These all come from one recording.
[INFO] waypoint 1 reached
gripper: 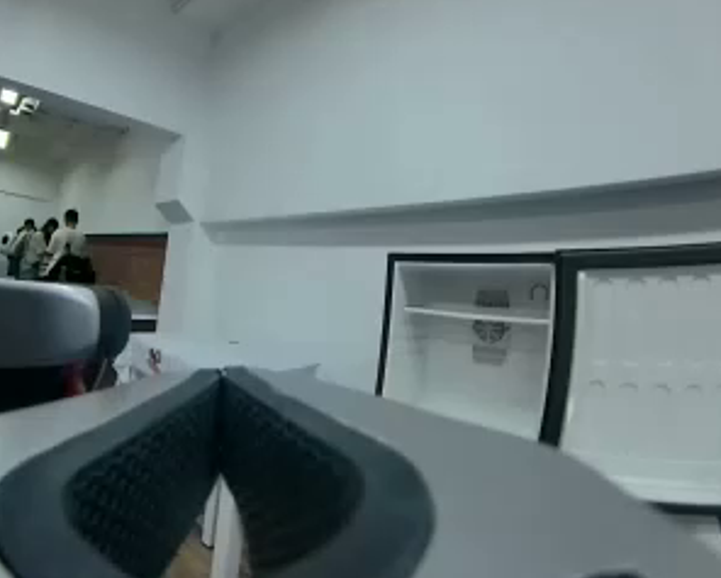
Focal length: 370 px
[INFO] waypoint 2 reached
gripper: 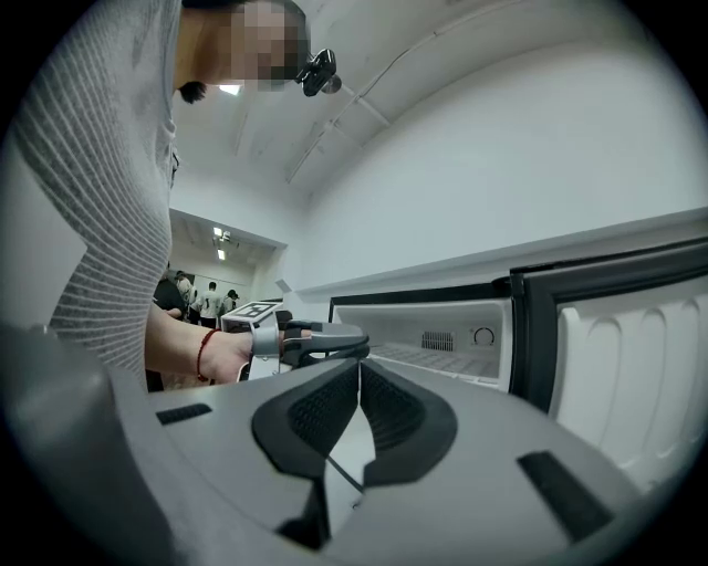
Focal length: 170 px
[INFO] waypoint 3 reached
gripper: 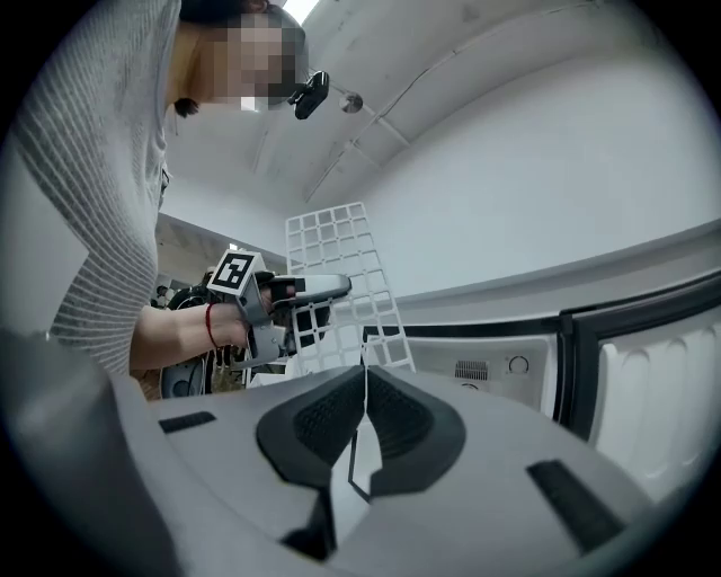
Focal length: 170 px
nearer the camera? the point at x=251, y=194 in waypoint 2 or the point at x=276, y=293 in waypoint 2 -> The point at x=251, y=194 in waypoint 2
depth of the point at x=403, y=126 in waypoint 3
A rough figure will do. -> 1.4 m
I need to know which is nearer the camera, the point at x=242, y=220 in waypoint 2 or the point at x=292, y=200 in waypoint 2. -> The point at x=242, y=220 in waypoint 2
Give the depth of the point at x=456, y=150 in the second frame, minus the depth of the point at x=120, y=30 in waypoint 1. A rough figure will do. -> -1.0 m
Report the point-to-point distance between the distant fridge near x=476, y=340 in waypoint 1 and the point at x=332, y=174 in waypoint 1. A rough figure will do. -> 1.1 m
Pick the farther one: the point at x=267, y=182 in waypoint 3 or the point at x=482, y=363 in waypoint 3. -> The point at x=267, y=182 in waypoint 3
